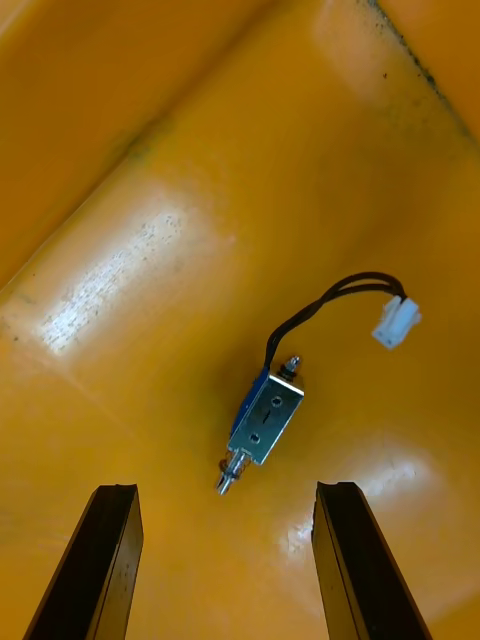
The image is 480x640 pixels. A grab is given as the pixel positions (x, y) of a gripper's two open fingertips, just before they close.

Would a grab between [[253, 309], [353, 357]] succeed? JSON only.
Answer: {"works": false, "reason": "misses"}

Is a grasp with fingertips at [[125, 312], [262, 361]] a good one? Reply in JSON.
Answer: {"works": false, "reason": "finger_hits_object"}

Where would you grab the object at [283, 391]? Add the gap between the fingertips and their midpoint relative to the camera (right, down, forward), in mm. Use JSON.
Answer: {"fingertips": [[219, 376], [314, 420]], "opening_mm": 37, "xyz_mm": [13, 31, 137]}

